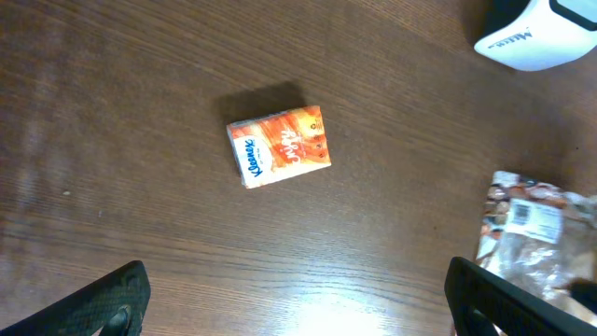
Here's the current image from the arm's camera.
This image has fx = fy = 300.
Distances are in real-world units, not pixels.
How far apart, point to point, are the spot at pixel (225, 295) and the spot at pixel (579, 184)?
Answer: The estimated distance from the spot at pixel (579, 184) to the spot at pixel (225, 295) is 44.7cm.
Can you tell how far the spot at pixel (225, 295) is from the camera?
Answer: The camera sees the spot at pixel (225, 295) at a depth of 27.9cm.
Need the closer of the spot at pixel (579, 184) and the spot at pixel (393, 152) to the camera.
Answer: Measured from the camera, the closer of the spot at pixel (579, 184) and the spot at pixel (393, 152) is the spot at pixel (393, 152).
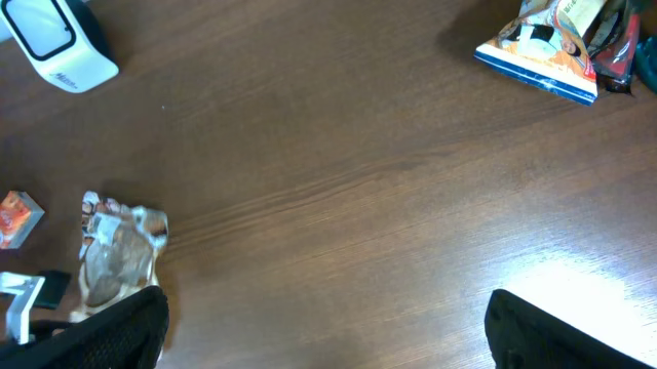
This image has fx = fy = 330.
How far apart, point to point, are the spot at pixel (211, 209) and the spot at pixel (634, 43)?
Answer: The estimated distance from the spot at pixel (634, 43) to the spot at pixel (211, 209) is 57.3cm.
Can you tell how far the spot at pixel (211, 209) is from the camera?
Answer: The camera sees the spot at pixel (211, 209) at a depth of 47.9cm.
